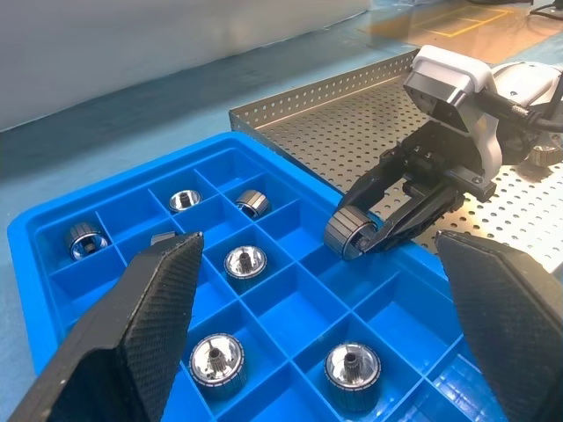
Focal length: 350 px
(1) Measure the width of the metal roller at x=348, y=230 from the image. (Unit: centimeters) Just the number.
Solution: 3.0
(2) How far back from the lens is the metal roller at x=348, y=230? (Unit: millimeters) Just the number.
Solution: 238
